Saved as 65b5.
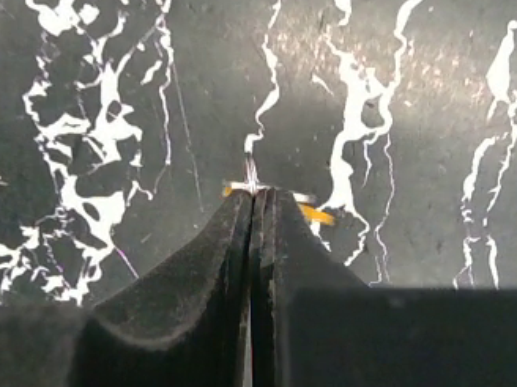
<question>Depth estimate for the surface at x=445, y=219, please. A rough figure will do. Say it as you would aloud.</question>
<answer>twenty-five centimetres</answer>
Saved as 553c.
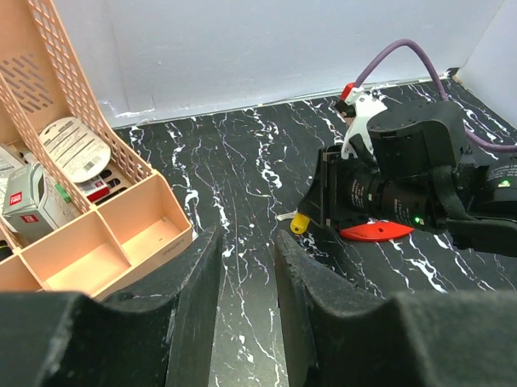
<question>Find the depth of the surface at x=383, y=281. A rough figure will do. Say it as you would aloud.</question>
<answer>forty-three centimetres</answer>
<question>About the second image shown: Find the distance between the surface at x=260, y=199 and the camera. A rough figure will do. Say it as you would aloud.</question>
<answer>fifty centimetres</answer>
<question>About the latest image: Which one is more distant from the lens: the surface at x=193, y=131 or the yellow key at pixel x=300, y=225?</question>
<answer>the surface at x=193, y=131</answer>
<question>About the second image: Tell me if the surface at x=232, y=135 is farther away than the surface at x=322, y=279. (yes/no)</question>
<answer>yes</answer>
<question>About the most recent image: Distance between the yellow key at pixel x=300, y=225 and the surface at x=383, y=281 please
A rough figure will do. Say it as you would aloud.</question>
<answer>thirteen centimetres</answer>
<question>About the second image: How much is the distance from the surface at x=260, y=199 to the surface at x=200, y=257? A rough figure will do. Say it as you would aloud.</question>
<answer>forty centimetres</answer>
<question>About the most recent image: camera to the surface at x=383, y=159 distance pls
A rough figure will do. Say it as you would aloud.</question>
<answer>twenty-nine centimetres</answer>
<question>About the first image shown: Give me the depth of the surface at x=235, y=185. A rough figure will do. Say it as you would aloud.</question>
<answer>twenty-six centimetres</answer>
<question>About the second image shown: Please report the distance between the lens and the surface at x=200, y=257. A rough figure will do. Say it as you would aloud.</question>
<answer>ten centimetres</answer>
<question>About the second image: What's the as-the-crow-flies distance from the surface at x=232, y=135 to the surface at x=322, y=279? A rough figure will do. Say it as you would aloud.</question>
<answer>fifty-two centimetres</answer>
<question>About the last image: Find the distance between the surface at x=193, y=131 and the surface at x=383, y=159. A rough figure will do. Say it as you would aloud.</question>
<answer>thirty-seven centimetres</answer>
